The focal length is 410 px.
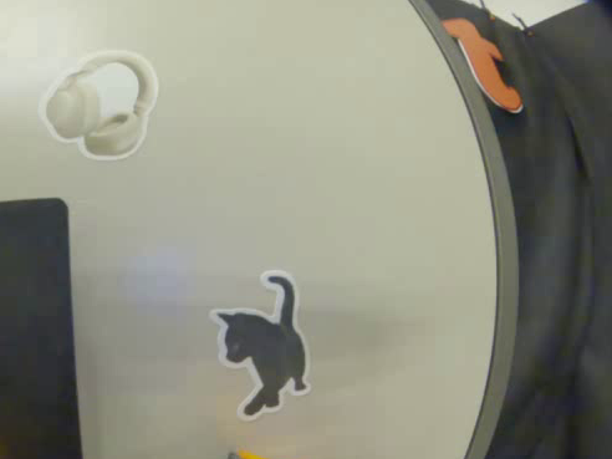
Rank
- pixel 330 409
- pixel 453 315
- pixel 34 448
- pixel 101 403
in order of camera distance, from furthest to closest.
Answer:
pixel 453 315 → pixel 330 409 → pixel 101 403 → pixel 34 448

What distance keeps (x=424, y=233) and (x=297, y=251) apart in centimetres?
6.7

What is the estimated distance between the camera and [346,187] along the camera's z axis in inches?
6.62

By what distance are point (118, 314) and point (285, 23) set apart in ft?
0.560

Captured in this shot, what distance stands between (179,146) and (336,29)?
0.118 meters

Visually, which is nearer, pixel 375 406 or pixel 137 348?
pixel 137 348

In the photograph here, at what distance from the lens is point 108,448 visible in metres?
0.114

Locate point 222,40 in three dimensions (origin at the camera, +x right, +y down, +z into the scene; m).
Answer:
(-0.026, -0.097, 0.160)

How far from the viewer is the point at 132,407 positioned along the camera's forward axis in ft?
0.396

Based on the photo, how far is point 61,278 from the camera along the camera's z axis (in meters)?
0.095

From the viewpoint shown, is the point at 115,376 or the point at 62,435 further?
the point at 115,376

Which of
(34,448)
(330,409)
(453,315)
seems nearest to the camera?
(34,448)

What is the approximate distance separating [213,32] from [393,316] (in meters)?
0.158

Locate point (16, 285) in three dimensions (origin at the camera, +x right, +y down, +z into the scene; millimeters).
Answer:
(-80, 16, 88)

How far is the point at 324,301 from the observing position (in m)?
0.156

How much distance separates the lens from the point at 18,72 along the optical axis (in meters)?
0.123

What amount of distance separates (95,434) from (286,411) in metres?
0.077

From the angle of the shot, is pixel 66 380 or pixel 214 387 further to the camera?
pixel 214 387

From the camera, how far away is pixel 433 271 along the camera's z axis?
18.2cm

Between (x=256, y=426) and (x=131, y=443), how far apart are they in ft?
0.165

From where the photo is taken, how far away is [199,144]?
14.7 centimetres

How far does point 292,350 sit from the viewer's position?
0.149 metres

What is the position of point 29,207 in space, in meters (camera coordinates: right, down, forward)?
(-0.077, -0.010, 0.094)
